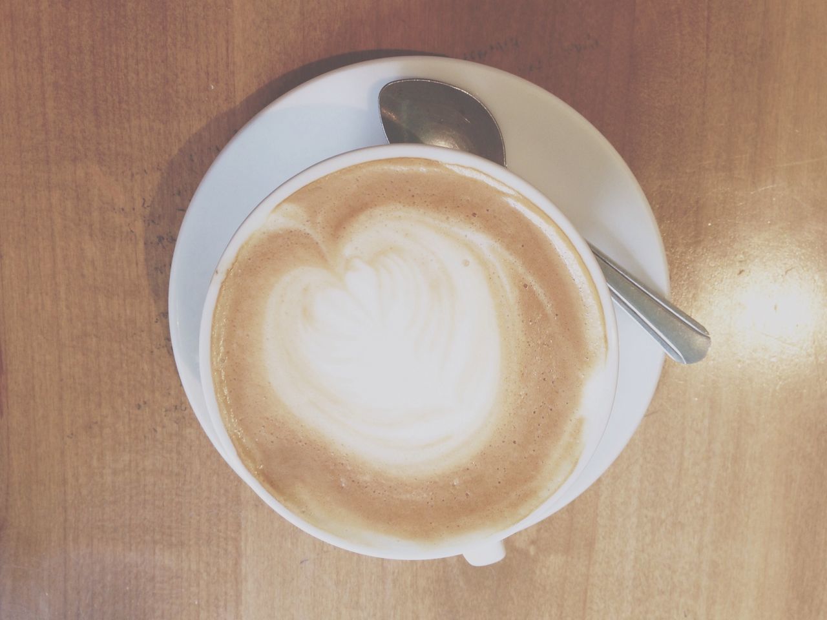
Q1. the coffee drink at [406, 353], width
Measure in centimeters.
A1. Approximately 11 cm.

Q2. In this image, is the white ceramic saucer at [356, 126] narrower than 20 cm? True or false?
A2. True

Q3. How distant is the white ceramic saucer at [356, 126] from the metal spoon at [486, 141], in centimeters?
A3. Close to 4 cm.

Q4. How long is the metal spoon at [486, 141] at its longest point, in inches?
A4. Approximately 5 in.

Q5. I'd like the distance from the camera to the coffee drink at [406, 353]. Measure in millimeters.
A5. 236 mm.

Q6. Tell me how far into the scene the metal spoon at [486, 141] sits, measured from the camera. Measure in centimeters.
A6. Approximately 25 cm.

